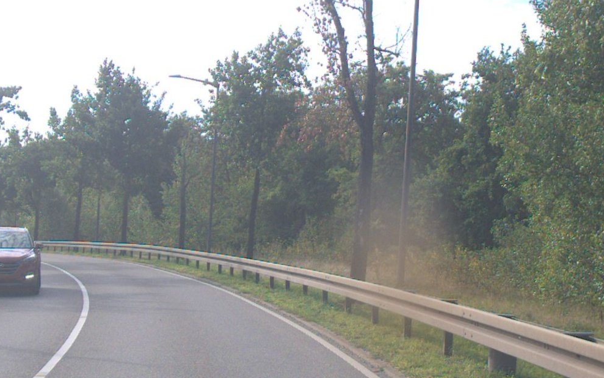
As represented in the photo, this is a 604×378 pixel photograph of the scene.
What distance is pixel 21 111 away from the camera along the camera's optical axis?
131 feet

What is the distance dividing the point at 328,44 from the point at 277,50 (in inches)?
490

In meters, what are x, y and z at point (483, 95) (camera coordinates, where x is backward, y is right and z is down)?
(-45.02, 8.23, -4.00)

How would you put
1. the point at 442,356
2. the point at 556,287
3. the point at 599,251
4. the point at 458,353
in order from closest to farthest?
the point at 442,356 → the point at 458,353 → the point at 599,251 → the point at 556,287

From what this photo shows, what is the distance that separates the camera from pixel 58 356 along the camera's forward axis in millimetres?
12681

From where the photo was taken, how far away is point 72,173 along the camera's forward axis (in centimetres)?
6507

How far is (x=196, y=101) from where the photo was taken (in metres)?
32.9

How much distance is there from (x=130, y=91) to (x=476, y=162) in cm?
2036

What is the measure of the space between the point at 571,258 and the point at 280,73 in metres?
14.4

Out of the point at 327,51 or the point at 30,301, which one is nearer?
the point at 327,51

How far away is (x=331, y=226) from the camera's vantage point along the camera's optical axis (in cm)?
5633

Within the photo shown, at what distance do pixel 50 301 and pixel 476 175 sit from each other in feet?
85.6

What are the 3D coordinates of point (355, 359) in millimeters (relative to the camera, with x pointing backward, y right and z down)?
(-12228, 663, 2026)

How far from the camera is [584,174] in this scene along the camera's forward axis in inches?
806

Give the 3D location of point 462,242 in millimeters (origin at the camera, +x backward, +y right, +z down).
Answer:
(-44350, 7182, 2304)

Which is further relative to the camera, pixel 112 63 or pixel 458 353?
pixel 112 63

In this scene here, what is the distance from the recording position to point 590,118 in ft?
73.8

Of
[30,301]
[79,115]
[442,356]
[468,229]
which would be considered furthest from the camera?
[79,115]

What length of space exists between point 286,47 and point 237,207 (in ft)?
98.8

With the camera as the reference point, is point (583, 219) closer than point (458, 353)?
No

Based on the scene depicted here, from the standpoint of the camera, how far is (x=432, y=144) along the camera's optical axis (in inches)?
2152

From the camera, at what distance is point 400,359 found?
453 inches

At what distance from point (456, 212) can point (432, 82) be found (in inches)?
541
